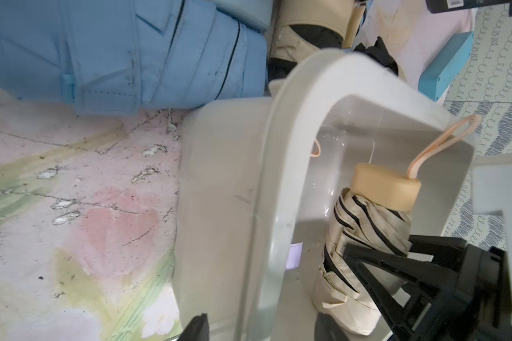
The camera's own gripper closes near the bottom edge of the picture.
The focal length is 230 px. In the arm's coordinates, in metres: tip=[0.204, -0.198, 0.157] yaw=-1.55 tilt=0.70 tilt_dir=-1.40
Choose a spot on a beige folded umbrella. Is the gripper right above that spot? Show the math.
Beige folded umbrella: pixel (346, 306)
Spot straight below the gripper: (262, 329)
Offset right in the image ~ 0.134 m
Offset up in the image ~ -0.097 m (measured parallel to the ground, though from here the point appears above the landing spot)
Image right, in the arm's axes = (cos(yaw), sin(yaw)) = (cos(-1.55), sin(-1.55)) = (0.021, -1.000)
Image up, in the arm's axes = (-sin(yaw), cos(yaw)) = (1.000, 0.021)
Move = offset right * image right + offset up * image up = 0.134 * (0.021, -1.000) + (-0.097) * (1.000, 0.021) = (-0.094, -0.136) m
Goal = tip + move = (0.204, -0.198) + (-0.094, -0.136) = (0.110, -0.334) m
Distance to move = sqrt((-0.094)**2 + (-0.136)**2) = 0.165 m
Lined up (within 0.02 m)? 0.165 >= 0.02, so no
